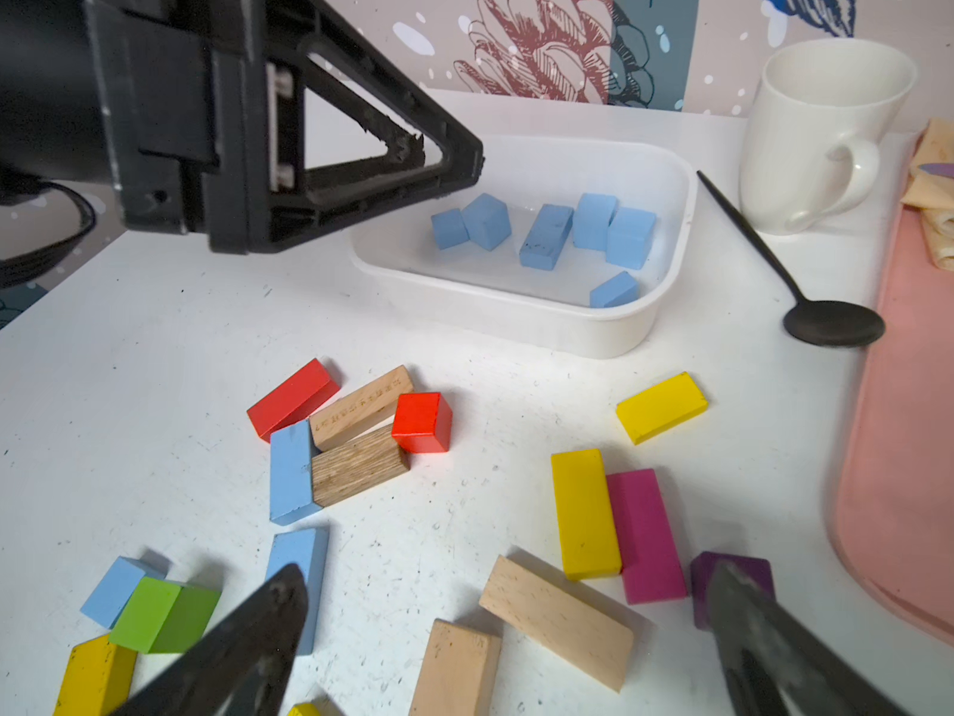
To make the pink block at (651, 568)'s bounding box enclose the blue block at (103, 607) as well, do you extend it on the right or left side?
left
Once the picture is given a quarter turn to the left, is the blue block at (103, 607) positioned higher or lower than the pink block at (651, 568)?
lower
